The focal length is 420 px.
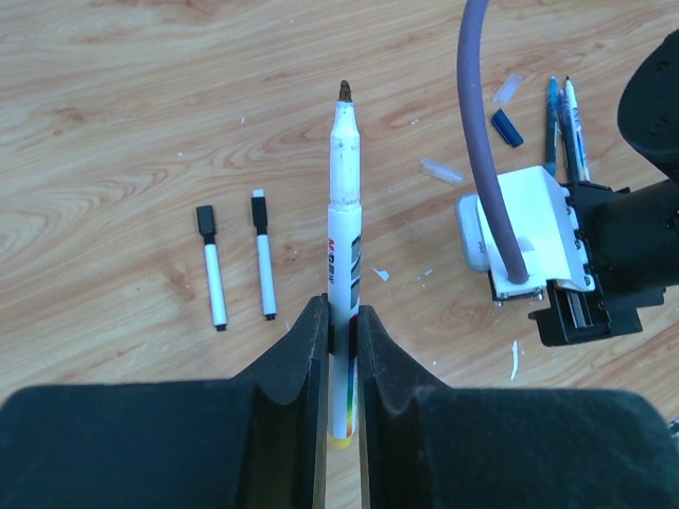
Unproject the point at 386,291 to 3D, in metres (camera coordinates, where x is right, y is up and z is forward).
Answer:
(0.035, -0.028, 0.359)

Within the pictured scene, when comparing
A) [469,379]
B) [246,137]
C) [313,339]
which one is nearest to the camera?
[313,339]

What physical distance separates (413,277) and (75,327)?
27.4cm

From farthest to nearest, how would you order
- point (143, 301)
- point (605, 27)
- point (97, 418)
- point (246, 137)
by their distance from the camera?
point (605, 27) > point (246, 137) > point (143, 301) > point (97, 418)

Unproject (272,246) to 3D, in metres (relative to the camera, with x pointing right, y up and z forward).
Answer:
(-0.063, 0.010, 0.355)

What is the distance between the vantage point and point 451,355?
1.156 ft

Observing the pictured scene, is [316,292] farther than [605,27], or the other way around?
[605,27]

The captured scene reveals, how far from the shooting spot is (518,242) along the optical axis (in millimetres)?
198

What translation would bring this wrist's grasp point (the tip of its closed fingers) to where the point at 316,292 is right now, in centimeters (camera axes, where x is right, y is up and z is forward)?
(-2.4, -1.0, 20.1)

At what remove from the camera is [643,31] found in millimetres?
489

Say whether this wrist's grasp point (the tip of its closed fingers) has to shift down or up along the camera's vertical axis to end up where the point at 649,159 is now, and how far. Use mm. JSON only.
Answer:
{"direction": "up", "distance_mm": 56}

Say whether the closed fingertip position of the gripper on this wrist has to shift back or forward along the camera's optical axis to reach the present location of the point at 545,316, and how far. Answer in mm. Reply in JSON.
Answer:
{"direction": "forward", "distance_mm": 84}

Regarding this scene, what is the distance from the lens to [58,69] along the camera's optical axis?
0.368 metres

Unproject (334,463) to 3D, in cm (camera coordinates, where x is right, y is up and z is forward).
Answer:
(-0.9, -15.8, 31.7)

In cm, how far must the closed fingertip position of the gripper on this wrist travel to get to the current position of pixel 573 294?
14.5

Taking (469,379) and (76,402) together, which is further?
(469,379)

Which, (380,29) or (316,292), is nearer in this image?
(316,292)

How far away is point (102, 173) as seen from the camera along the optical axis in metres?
0.349

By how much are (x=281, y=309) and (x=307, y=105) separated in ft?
0.643

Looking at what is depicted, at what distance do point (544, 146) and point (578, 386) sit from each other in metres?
0.236

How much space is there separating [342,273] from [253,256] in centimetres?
23.8

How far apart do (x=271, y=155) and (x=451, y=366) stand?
24.4 cm

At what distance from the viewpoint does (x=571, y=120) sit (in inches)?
16.82

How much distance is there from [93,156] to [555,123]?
44.1 centimetres

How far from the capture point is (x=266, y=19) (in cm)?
41.5

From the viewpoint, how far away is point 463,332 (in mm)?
359

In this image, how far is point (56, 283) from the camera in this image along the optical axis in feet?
1.053
